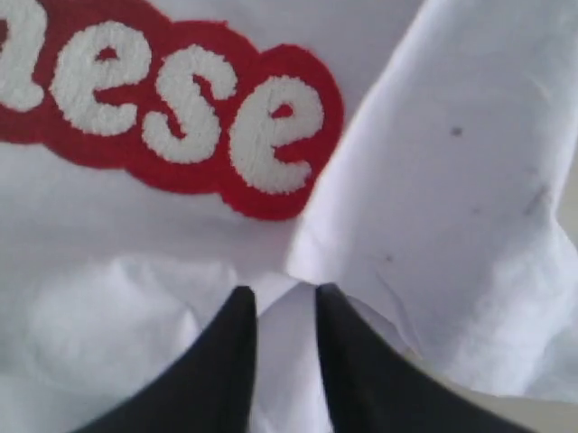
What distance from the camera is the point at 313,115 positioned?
0.181m

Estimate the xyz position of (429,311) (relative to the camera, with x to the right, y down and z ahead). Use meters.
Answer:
(0.055, 0.045, 0.175)

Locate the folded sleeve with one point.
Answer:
(470, 181)

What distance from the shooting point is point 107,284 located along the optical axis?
0.177 m

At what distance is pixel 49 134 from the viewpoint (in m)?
0.175

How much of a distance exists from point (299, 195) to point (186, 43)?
7.5 cm

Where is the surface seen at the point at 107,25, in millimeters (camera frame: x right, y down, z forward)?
(-70, -67, 175)

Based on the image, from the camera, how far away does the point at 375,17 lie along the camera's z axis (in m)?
0.181

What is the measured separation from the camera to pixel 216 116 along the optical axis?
0.179 meters

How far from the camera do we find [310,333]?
187 mm

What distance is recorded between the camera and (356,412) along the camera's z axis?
7.5 cm

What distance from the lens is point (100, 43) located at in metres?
0.175

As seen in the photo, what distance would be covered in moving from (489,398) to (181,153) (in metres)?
0.168

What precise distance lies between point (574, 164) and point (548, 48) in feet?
0.173

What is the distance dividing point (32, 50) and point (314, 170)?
0.119 meters
